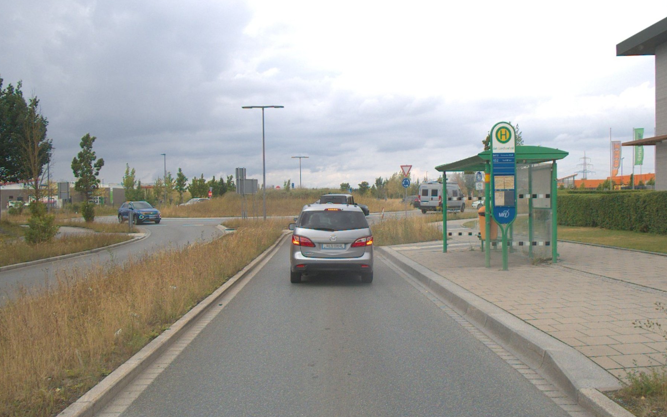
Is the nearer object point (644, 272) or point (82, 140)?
point (644, 272)

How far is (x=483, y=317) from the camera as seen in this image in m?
8.16

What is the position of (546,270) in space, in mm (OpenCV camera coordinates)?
(4248, 1183, 11874)

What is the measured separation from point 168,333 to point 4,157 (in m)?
31.2

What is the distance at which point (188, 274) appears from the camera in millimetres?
10716

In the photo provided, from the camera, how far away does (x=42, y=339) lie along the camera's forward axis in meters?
5.69

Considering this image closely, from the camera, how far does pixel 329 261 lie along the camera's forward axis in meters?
11.7

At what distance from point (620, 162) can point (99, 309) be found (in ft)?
255

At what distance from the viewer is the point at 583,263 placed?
41.5ft

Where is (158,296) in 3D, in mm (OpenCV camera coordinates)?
(-2546, 1217, 8728)

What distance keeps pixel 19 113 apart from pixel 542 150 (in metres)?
30.0

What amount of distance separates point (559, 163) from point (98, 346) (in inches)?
418

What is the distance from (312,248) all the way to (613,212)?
1653cm

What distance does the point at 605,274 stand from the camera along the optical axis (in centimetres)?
1075

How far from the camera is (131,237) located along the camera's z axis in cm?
3007

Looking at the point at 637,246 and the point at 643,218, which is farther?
the point at 643,218

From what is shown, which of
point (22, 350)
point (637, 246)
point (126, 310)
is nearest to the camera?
point (22, 350)

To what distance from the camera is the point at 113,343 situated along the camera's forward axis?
20.9 feet

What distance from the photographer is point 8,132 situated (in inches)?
1279

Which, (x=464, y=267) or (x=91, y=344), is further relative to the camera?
(x=464, y=267)

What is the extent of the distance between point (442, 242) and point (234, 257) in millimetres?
9402

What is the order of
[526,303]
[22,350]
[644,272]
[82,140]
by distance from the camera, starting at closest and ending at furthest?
[22,350]
[526,303]
[644,272]
[82,140]

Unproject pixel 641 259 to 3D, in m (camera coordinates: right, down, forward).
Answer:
(6.74, 1.06, 13.03)
